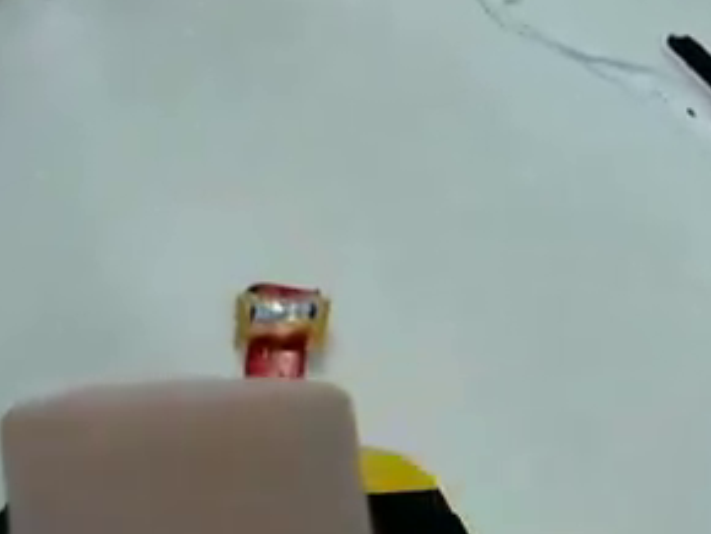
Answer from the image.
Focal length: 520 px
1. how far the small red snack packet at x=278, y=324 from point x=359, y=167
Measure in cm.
12.4
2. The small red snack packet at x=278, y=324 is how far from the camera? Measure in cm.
23.1
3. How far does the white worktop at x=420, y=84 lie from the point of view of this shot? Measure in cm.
35.9
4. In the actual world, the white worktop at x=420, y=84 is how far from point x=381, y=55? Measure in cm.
4.6
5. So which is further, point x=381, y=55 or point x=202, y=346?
point x=381, y=55
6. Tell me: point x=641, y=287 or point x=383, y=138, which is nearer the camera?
point x=641, y=287
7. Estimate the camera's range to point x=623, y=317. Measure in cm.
26.1
